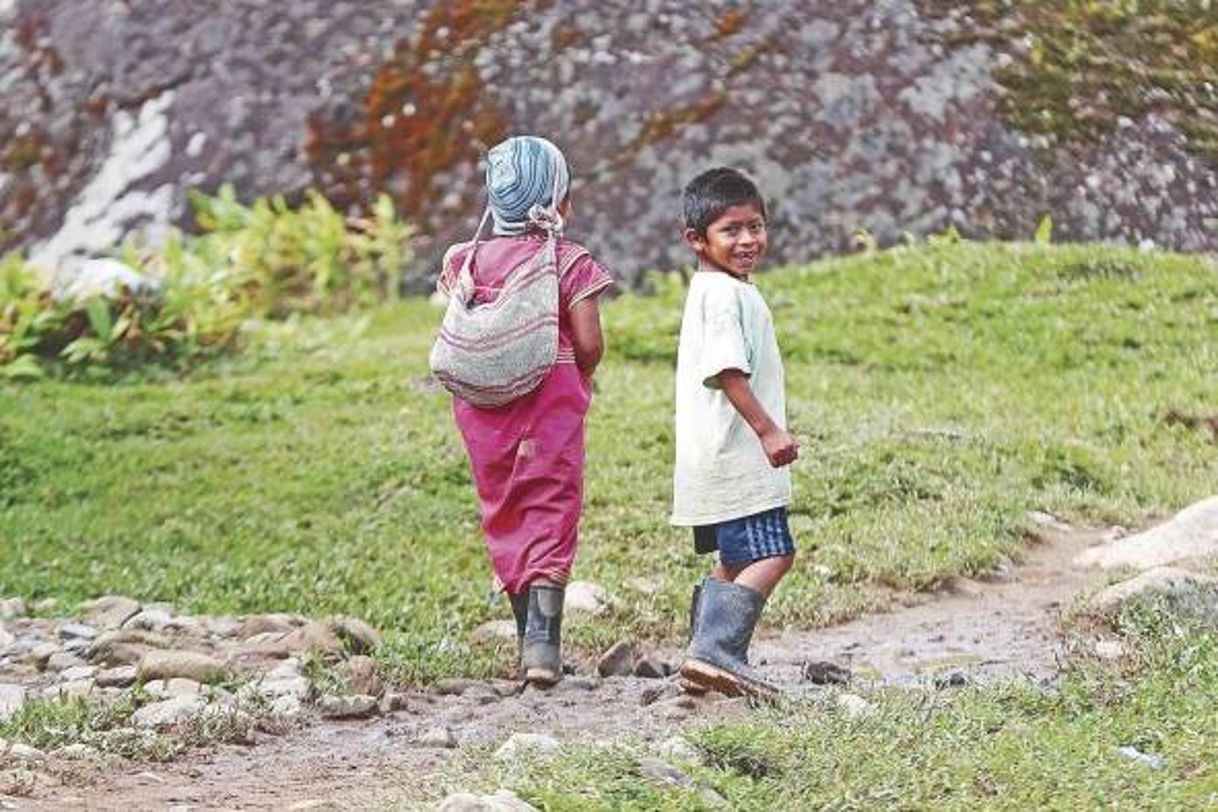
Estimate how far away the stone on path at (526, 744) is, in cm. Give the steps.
Edges: (493, 753), (560, 743)
Real size: about 16.3 cm
Size in pixels = sqrt((560 - 493)^2 + (753 - 743)^2) = 68 px
Focal length: about 4310 px
Depth = focal length * real size / size in pixels = 4310 * 16.3 / 68 = 1033.1 cm
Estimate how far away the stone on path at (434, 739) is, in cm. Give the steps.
Edges: (416, 740), (457, 741)
Real size: about 10.9 cm
Size in pixels = sqrt((457 - 416)^2 + (741 - 740)^2) = 41 px
Depth = focal length * real size / size in pixels = 4310 * 10.9 / 41 = 1145.8 cm
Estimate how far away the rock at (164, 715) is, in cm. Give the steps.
Edges: (132, 722), (205, 704)
Real size: about 21.0 cm
Size in pixels = sqrt((205 - 132)^2 + (722 - 704)^2) = 75 px
Depth = focal length * real size / size in pixels = 4310 * 21.0 / 75 = 1206.8 cm
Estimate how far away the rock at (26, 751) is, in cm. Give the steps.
Edges: (5, 748), (44, 756)
Real size: about 10.2 cm
Size in pixels = sqrt((44 - 5)^2 + (756 - 748)^2) = 40 px
Depth = focal length * real size / size in pixels = 4310 * 10.2 / 40 = 1099.0 cm
